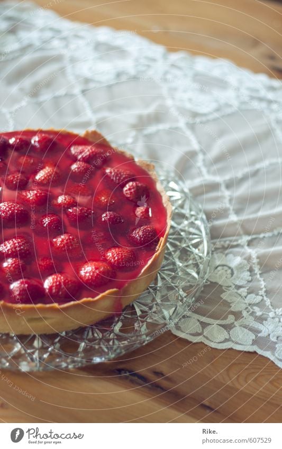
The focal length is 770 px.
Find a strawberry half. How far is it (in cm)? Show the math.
Location: (90, 154)
Edges: (70, 151), (108, 156)
Size in the image = sqrt((108 - 70)**2 + (156 - 151)**2) = 38 px
Actual size ~ 3.7 cm
Distance from the camera = focal length * actual size / size in the image = 770 * 3.7 / 38 = 75.0 cm
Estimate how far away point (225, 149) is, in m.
0.877
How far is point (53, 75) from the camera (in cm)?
94.7
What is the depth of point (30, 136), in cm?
76.5
